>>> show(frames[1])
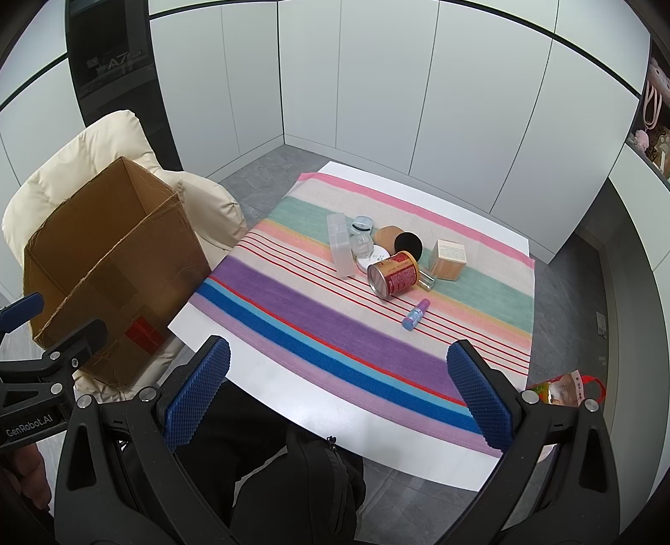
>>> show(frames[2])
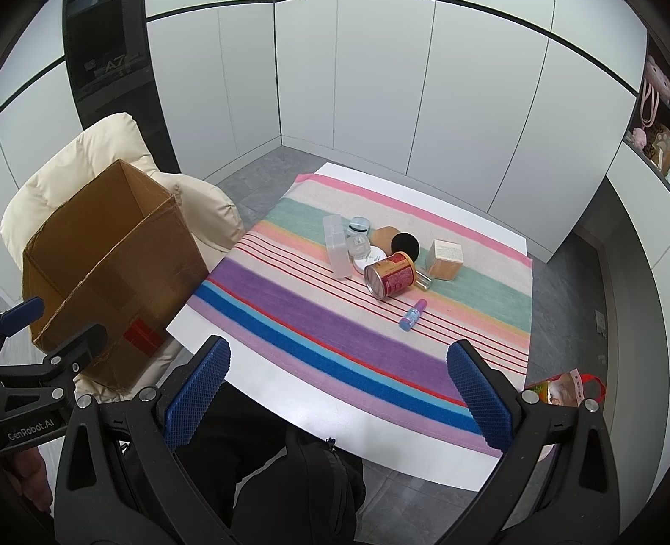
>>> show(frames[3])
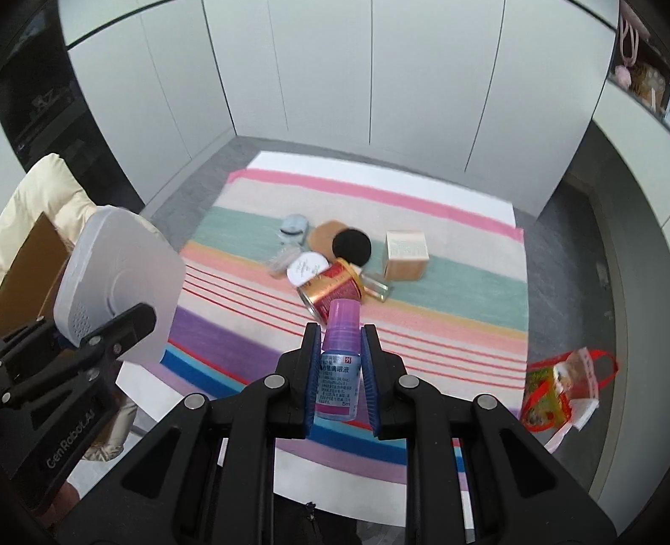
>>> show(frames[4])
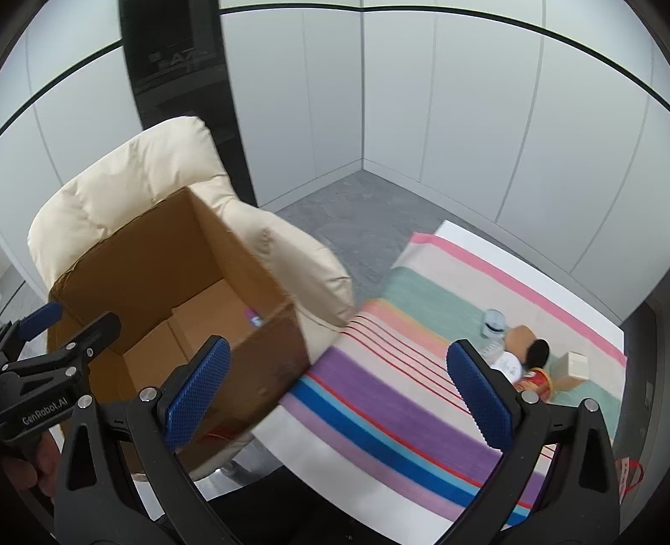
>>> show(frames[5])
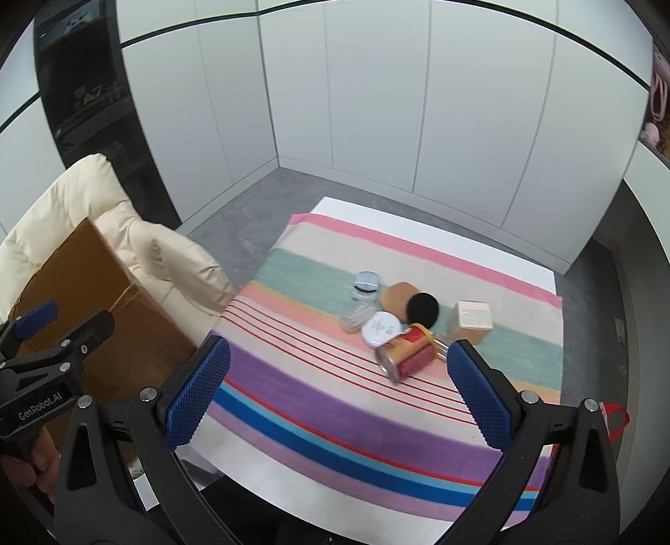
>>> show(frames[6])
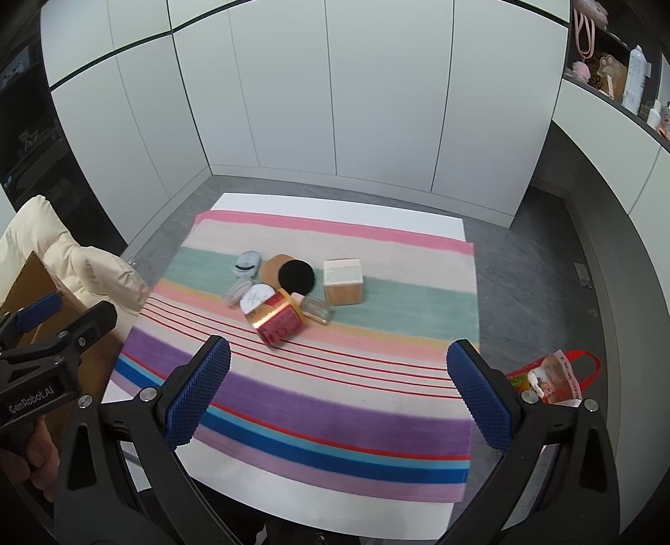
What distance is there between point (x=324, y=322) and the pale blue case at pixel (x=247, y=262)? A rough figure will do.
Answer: 166 millimetres
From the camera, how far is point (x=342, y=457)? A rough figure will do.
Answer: 247 millimetres
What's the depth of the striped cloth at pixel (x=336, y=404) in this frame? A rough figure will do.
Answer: 289 millimetres
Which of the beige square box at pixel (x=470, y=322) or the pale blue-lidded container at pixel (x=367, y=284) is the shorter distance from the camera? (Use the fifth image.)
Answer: the beige square box
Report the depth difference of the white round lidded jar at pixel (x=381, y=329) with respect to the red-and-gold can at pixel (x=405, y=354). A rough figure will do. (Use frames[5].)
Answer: 62 millimetres
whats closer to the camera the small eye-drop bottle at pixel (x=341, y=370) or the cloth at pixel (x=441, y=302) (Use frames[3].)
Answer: the small eye-drop bottle
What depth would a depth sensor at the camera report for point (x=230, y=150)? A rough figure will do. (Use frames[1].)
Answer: 1298 millimetres
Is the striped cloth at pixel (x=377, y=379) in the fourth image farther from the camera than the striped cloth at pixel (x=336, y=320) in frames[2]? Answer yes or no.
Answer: no
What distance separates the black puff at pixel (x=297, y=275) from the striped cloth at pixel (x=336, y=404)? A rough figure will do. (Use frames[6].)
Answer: 191 millimetres
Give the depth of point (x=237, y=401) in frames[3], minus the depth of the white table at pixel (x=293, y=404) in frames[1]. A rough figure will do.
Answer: -231 millimetres
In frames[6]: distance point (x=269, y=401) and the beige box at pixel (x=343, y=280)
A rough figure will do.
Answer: 185 millimetres
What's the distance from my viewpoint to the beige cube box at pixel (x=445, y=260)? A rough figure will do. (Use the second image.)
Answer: 391 millimetres
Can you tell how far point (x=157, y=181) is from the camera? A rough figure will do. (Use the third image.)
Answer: 1068 millimetres
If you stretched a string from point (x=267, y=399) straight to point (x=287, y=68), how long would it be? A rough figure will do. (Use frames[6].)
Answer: 1181 millimetres
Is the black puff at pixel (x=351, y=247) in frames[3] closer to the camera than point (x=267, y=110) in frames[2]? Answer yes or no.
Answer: yes
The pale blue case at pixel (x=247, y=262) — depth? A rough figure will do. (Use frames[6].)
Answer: 414 millimetres
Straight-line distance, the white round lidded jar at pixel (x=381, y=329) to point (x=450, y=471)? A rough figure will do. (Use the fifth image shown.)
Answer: 223 millimetres
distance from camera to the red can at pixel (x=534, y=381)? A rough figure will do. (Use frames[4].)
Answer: 247 millimetres
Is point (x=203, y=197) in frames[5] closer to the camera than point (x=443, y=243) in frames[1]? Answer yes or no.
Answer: no
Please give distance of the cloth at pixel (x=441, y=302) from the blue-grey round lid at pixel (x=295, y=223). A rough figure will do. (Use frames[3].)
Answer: 239 millimetres
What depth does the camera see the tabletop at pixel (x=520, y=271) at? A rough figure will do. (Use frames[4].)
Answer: 428 millimetres
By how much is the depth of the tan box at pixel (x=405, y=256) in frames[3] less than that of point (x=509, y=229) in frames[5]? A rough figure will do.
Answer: 706 millimetres
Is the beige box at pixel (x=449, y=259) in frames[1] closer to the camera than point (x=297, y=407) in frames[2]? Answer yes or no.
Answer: no
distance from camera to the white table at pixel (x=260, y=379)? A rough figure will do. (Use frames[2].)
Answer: 323 millimetres
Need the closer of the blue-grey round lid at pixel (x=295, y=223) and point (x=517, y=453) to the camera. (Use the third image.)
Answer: point (x=517, y=453)
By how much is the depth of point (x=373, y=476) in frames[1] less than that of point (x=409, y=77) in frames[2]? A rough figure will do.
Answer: 282 millimetres
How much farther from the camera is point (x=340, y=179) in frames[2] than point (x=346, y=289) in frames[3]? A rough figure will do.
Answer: 304 millimetres
